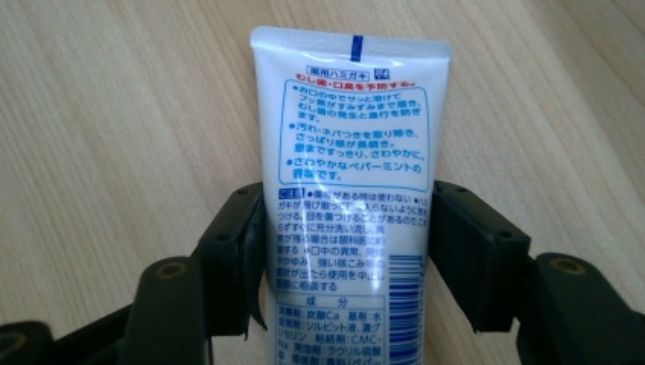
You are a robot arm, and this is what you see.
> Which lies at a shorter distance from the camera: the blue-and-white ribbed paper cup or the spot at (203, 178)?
no blue-and-white ribbed paper cup in this image
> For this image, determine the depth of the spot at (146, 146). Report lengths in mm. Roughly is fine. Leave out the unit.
109
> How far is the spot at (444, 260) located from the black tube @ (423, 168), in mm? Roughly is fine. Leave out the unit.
not in view
